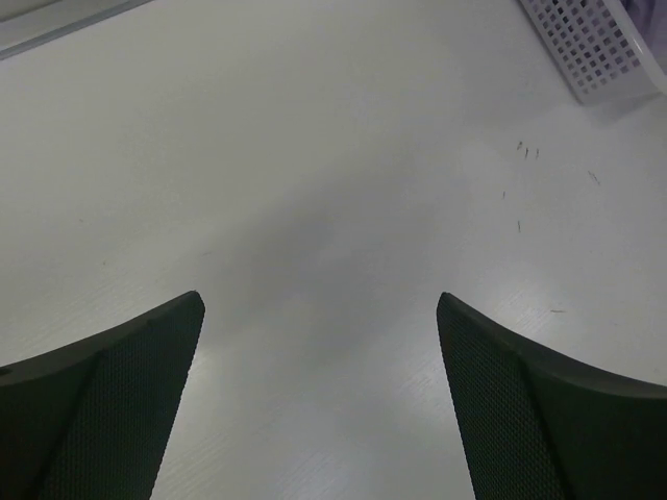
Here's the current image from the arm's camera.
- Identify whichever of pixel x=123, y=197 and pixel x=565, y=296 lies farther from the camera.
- Pixel x=565, y=296.
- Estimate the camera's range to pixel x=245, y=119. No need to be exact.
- 361 mm.
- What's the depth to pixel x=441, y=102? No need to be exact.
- 413 mm.
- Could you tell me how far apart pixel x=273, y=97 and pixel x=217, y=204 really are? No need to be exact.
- 112 mm.
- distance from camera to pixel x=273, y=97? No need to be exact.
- 370 mm.
